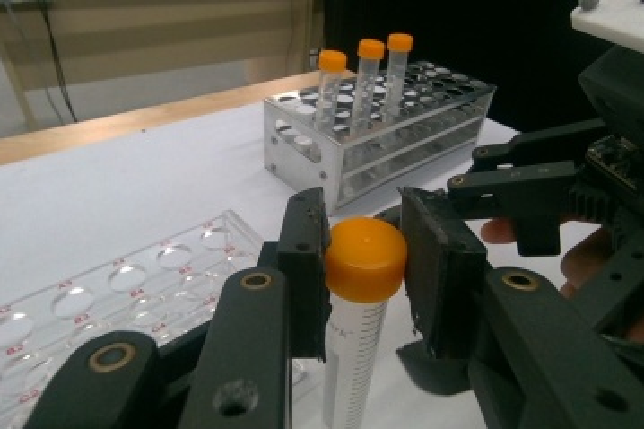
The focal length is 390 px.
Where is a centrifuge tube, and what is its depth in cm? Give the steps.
Position in the image: (332, 61)
Edge pixels: (326, 128), (333, 52)
Span in the image = √((333 − 326)² + (128 − 52)²) = 76 px
True span ≈ 5.9 cm
Distance = focal length × true span ÷ span in the image = 390 × 5.9 ÷ 76 = 30.3 cm
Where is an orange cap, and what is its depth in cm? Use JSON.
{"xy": [366, 255], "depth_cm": 9.4}
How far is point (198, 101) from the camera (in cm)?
55.6
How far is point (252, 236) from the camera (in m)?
0.213
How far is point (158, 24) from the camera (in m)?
1.413
